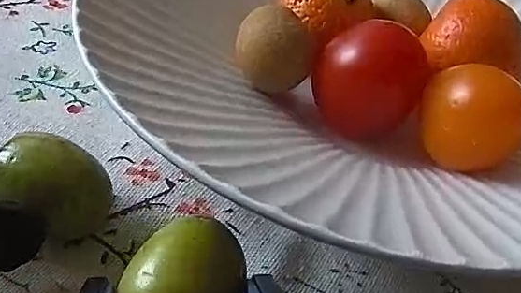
If this photo were flipped horizontally, left to right, would the orange oval fruit at (476, 109) be on the left or right side of the red tomato at (372, 67)? left
Looking from the camera, on which side of the small brown round fruit at (274, 42) would you find the orange oval fruit at (476, 109), left or right? right
From the camera's viewpoint, on which side of the small brown round fruit at (274, 42) is the red tomato at (372, 67) located: right or left? right
Scanning this photo from top to bottom, which of the small brown round fruit at (274, 42) or the orange oval fruit at (476, 109) do you reach last? the orange oval fruit
